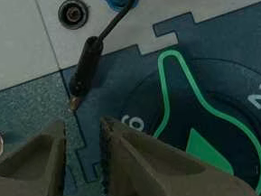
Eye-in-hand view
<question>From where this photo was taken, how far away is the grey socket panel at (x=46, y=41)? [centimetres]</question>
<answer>17.7 cm</answer>
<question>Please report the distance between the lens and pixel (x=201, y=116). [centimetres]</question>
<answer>16.0 cm</answer>
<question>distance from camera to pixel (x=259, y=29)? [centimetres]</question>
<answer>16.0 cm</answer>
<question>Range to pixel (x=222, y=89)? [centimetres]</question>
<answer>16.7 cm</answer>
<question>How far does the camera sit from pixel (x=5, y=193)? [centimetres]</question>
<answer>7.9 cm</answer>
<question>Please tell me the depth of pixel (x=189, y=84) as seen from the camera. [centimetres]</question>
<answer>16.1 cm</answer>
